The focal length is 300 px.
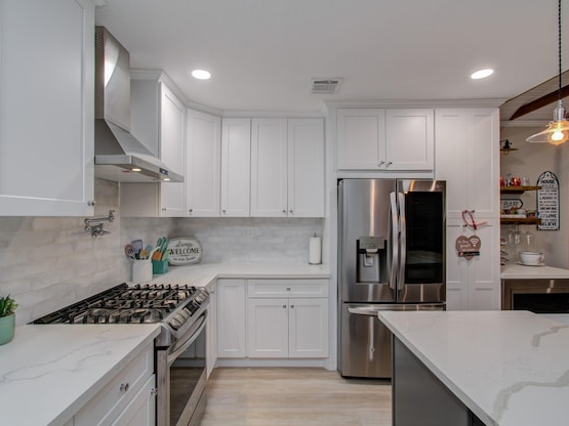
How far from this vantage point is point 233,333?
276 centimetres

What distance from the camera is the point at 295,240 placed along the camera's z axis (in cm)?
342

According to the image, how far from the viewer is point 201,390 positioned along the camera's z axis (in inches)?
81.0

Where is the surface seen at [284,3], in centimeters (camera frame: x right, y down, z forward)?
(0, -106, 152)

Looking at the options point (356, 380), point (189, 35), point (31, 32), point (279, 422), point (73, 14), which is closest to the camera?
point (31, 32)

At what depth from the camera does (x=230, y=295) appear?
109 inches

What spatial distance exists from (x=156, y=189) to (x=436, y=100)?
8.48ft

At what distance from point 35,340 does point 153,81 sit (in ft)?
5.92

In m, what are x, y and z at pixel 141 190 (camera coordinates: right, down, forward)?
(-1.07, -0.17, 2.23)

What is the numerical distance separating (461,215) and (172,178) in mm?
2552

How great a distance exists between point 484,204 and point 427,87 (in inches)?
47.8

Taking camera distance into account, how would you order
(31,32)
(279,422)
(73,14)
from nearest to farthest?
1. (31,32)
2. (73,14)
3. (279,422)

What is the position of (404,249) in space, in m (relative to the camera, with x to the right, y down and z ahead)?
(1.01, 0.31, 2.58)

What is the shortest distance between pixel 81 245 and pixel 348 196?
2017 millimetres

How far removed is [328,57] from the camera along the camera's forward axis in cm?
206

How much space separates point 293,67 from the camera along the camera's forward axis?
2.17 meters

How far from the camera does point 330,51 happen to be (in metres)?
1.98

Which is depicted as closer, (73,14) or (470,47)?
(73,14)

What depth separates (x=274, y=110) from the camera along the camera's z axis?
3.08 metres

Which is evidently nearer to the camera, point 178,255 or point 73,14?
point 73,14

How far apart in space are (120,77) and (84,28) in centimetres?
41

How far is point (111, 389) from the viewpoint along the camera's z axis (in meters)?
1.06
